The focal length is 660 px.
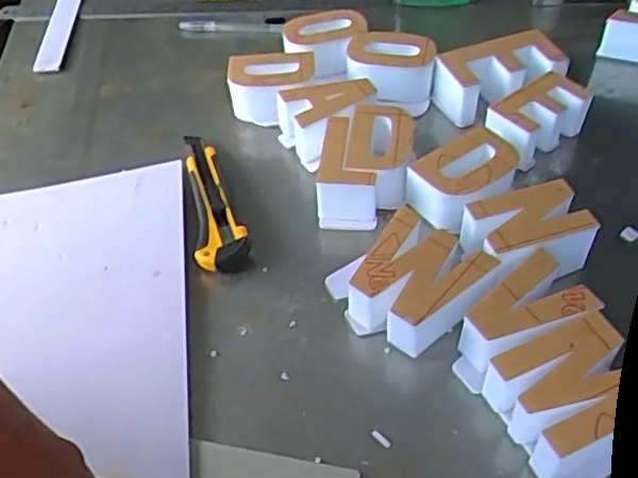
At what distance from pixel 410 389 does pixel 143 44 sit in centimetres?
51.0

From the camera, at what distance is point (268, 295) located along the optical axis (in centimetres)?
50.2

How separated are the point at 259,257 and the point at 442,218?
15.0cm

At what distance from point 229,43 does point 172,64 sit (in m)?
0.069

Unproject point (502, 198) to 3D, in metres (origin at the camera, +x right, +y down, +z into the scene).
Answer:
(0.140, -0.031, 0.500)

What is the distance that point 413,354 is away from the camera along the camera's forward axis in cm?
45.6

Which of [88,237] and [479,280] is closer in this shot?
[479,280]

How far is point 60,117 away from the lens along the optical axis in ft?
2.188

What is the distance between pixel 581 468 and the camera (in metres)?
0.403

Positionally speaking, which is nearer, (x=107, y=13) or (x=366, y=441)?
(x=366, y=441)

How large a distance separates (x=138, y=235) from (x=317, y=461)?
0.806 ft

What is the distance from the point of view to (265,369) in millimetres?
462

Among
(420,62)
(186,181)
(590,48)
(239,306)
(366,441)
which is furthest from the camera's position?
(590,48)

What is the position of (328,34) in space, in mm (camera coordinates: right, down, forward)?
(9, -205, 656)

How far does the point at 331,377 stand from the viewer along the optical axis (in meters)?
0.457

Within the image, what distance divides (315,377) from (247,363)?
0.050 metres

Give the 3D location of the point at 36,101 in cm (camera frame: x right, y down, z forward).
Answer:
(-29.6, -14.4, 68.7)

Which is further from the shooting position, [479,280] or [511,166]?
[511,166]

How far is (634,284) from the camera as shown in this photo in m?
0.527

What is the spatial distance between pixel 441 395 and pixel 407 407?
26 mm

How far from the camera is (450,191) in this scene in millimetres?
506

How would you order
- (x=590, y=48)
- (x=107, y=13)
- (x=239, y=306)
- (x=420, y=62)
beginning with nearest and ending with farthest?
(x=239, y=306)
(x=420, y=62)
(x=590, y=48)
(x=107, y=13)

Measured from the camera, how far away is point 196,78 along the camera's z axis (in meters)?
0.693
